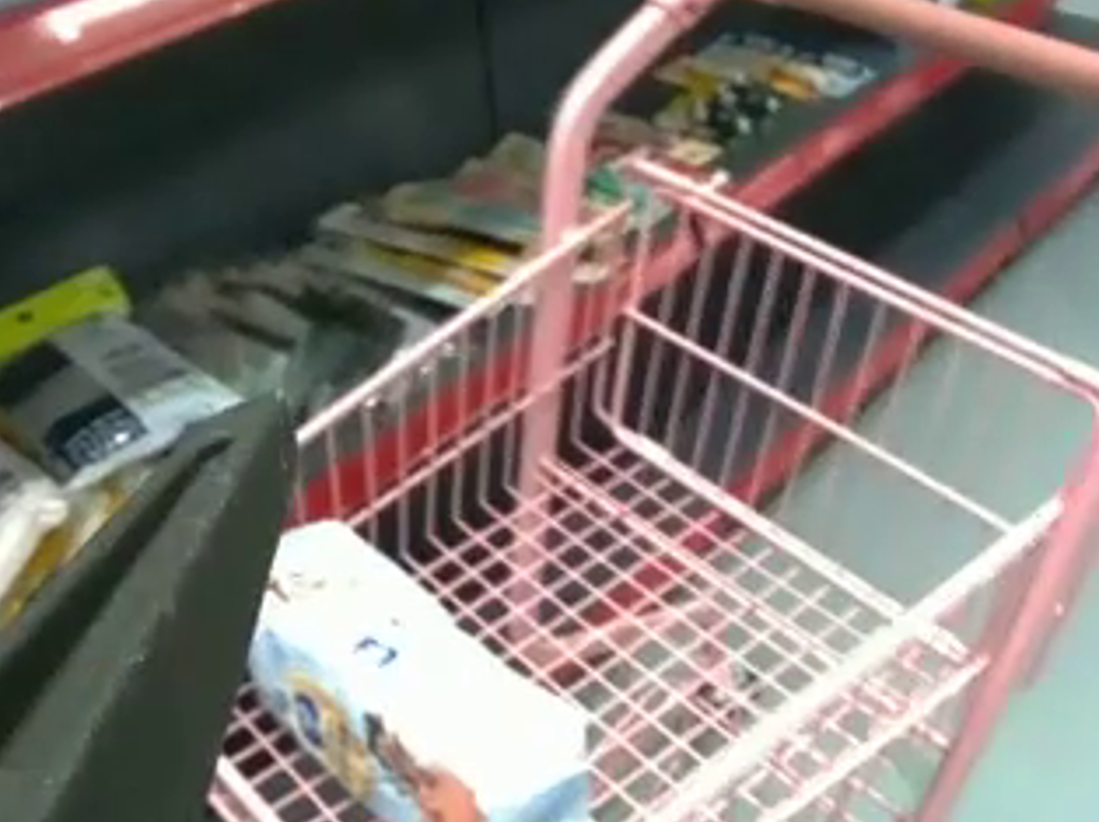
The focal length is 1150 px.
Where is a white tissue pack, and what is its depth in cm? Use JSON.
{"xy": [453, 746], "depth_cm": 54.6}
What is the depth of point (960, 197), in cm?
191.2
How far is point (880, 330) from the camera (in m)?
1.67
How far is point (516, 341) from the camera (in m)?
1.08
